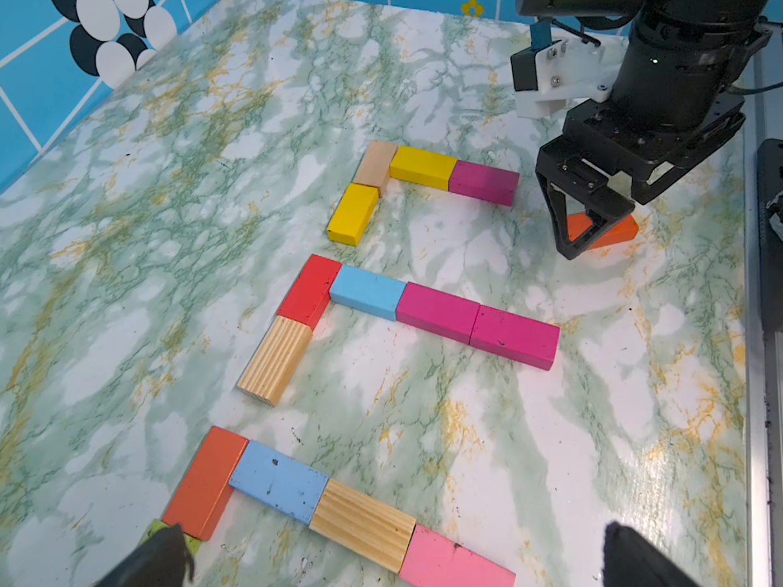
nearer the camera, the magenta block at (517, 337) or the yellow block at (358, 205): magenta block
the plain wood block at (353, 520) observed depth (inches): 10.4
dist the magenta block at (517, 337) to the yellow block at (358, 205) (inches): 7.1
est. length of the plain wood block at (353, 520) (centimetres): 5.9
